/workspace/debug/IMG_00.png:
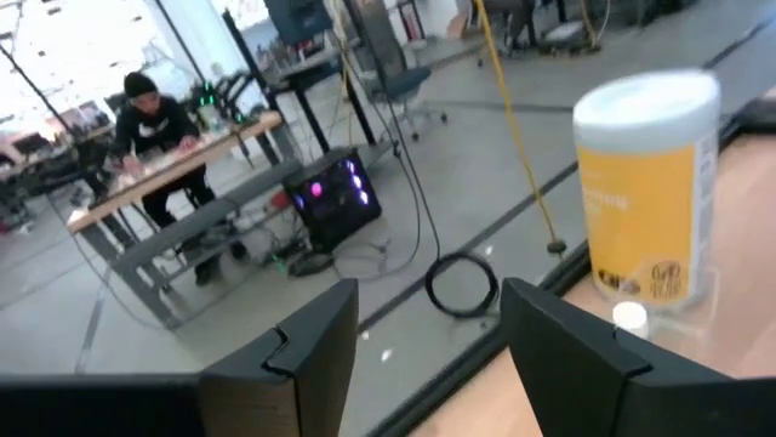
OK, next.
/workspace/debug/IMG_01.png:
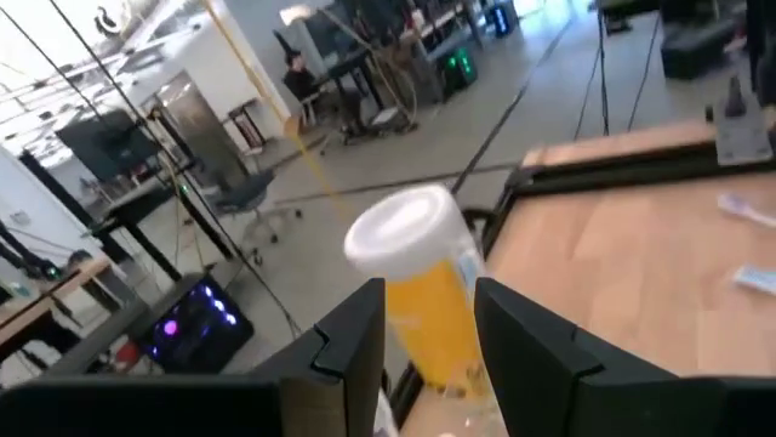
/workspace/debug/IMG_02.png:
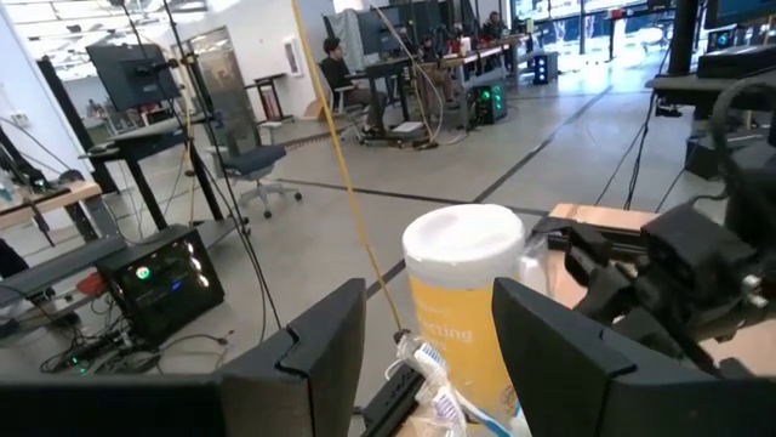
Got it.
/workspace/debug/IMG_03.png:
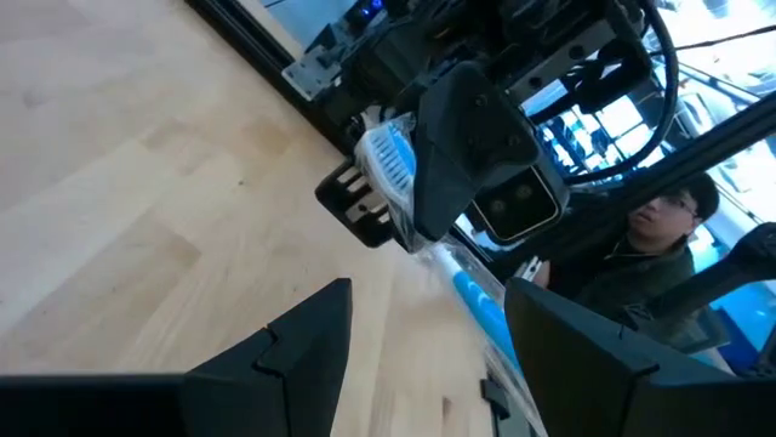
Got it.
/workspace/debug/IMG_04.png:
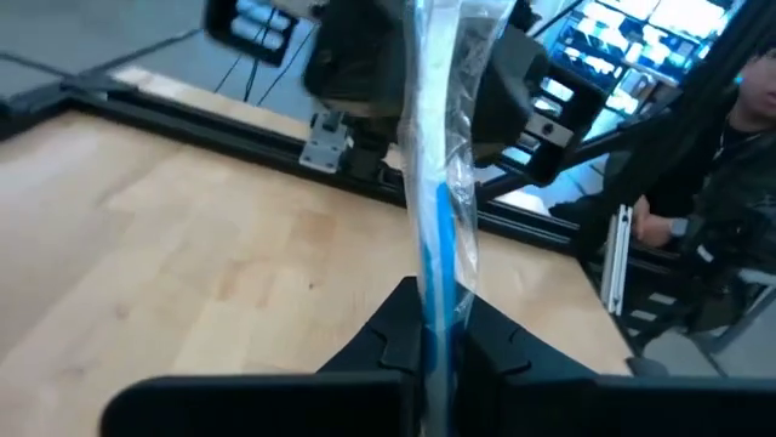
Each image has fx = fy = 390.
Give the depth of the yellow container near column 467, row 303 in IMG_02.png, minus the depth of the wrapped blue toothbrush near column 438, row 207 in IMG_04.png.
227mm

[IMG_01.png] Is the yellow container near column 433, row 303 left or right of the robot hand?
Right

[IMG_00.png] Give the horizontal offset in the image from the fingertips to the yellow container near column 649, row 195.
Right: 205mm

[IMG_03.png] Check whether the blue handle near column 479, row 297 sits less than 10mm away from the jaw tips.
No

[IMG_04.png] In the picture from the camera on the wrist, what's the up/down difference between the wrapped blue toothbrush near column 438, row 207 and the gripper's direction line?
Up: 29mm

